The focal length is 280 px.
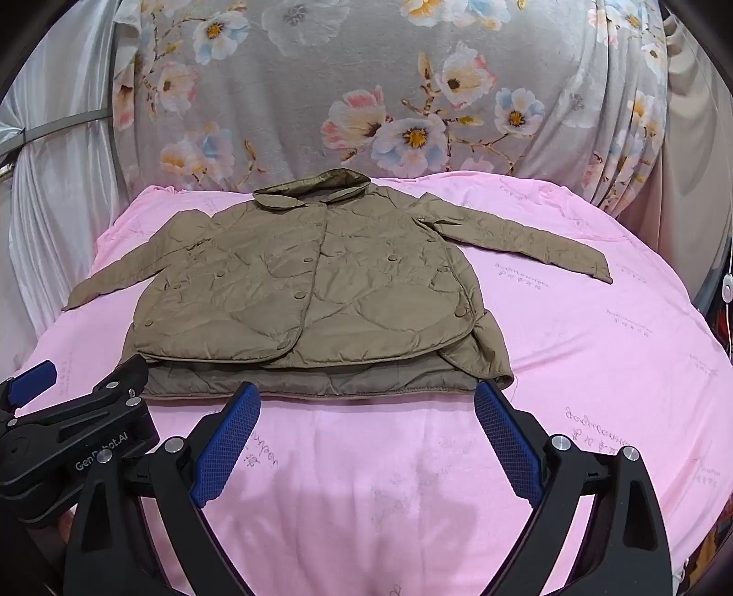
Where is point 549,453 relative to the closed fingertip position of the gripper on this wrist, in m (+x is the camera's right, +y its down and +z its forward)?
(0.053, 0.007, -0.066)

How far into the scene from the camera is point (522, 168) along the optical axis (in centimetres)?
69.9

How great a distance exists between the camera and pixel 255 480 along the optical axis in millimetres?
184

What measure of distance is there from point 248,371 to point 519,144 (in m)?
0.86

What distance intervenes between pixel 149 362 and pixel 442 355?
30.6 cm

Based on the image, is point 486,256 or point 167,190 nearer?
point 486,256

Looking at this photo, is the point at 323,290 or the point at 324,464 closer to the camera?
the point at 324,464

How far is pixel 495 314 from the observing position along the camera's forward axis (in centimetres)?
33.5

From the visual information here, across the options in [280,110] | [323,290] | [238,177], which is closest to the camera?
[323,290]

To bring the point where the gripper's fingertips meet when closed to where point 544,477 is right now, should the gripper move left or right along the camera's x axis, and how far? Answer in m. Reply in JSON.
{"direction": "right", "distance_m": 0.048}

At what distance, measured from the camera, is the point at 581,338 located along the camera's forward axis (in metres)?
0.29

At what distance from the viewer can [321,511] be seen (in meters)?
0.17

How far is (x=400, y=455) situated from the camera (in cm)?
20.5

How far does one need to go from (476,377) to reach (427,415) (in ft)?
0.18

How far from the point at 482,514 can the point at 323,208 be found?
58.2 centimetres

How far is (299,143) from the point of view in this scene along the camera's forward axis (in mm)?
663

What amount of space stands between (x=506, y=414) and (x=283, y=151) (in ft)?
2.64

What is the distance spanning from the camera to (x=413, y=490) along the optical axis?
0.18 m

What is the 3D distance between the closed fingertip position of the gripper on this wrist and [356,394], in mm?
109

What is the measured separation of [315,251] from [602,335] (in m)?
0.43

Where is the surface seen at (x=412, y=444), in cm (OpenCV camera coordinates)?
(3.6, 11.2, 21.1)

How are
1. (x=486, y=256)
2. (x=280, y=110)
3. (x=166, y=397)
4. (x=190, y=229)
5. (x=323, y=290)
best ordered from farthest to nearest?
(x=280, y=110) > (x=190, y=229) > (x=486, y=256) > (x=323, y=290) > (x=166, y=397)

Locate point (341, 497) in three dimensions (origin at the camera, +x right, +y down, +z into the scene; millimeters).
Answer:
(-20, 142, 178)

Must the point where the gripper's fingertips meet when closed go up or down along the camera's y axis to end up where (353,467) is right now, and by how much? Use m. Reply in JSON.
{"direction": "down", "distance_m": 0.089}

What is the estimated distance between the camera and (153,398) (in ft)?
0.70

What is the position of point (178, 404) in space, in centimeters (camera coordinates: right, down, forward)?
(-19.5, 9.9, 23.1)

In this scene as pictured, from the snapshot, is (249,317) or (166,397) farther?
(249,317)
